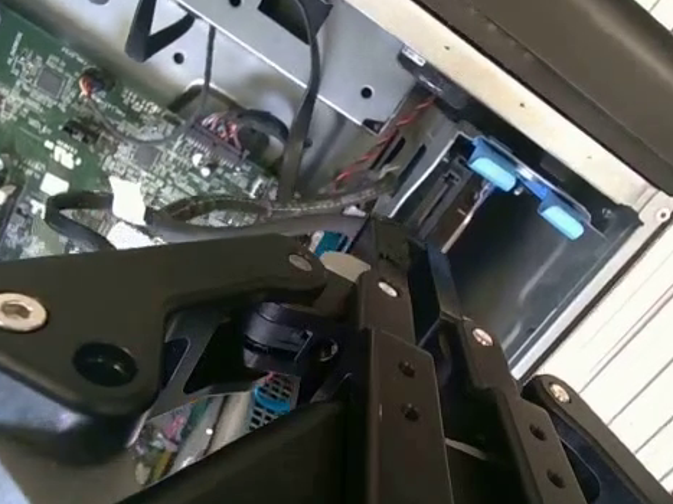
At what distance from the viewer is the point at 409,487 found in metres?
0.07

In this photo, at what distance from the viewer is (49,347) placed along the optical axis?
68mm

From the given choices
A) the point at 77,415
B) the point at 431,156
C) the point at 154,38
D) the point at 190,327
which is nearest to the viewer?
the point at 77,415

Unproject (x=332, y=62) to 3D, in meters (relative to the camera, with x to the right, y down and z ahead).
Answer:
(-0.001, -0.075, 0.233)

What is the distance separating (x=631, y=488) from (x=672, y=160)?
0.383 ft

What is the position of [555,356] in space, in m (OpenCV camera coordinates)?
(0.159, 0.076, 0.398)

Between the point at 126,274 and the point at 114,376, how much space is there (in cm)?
1.9

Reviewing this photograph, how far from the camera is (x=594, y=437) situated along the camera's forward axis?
10.2cm

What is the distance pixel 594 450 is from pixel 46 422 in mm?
89

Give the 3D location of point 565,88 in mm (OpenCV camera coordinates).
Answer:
(68, -48, 165)

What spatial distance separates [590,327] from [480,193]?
24.0 centimetres

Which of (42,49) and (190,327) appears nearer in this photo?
(190,327)

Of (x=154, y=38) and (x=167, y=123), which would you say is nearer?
(x=154, y=38)

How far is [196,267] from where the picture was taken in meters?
0.10

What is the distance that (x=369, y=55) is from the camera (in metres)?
0.23

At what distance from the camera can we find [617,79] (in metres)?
0.16

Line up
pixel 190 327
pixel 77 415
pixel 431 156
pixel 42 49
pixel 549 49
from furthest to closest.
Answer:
pixel 42 49 > pixel 431 156 > pixel 549 49 > pixel 190 327 > pixel 77 415

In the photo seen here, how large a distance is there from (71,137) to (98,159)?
18 mm

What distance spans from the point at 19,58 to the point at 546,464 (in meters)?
0.33

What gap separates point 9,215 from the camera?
0.34 meters

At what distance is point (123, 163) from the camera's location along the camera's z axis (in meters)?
0.33

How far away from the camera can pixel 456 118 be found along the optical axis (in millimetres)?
205

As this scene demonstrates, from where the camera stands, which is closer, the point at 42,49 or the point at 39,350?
the point at 39,350
